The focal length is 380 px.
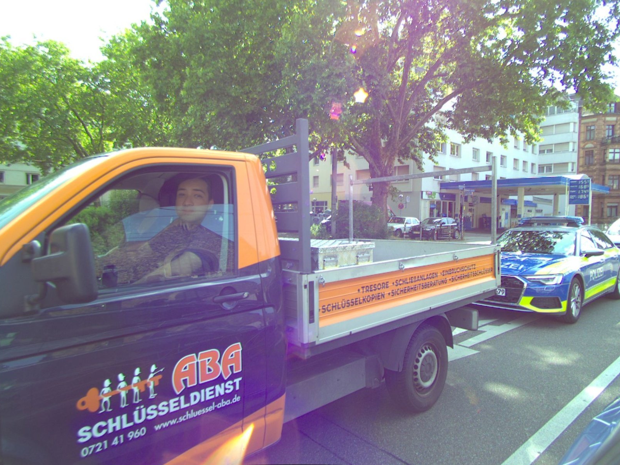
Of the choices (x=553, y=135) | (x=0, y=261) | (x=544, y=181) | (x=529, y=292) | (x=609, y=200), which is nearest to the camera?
(x=0, y=261)

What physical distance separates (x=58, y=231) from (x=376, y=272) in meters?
3.69

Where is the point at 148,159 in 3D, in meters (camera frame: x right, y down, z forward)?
(-0.76, -0.33, 1.79)

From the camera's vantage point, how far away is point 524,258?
6.26 m

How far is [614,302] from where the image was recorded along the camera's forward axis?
24.4ft

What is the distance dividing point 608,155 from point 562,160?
5.21 m

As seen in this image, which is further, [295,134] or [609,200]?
[609,200]

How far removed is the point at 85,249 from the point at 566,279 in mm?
6380

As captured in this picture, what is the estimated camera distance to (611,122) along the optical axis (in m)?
54.7

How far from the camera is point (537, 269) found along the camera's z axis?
231 inches

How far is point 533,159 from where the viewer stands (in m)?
57.1

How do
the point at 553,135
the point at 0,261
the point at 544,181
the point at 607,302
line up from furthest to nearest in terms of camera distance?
1. the point at 553,135
2. the point at 544,181
3. the point at 607,302
4. the point at 0,261

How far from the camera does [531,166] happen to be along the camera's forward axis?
5678 cm

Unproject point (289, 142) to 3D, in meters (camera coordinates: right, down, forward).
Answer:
(-0.12, -0.51, 2.26)

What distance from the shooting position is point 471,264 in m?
3.45

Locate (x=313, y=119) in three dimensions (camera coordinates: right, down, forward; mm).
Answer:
(17, -604, 2135)

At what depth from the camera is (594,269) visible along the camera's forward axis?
21.4 feet

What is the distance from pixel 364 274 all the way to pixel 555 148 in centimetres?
6518

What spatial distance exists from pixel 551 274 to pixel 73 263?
244 inches

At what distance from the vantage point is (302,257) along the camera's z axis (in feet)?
15.5

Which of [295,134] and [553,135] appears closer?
[295,134]

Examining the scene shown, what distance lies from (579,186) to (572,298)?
95.4 ft
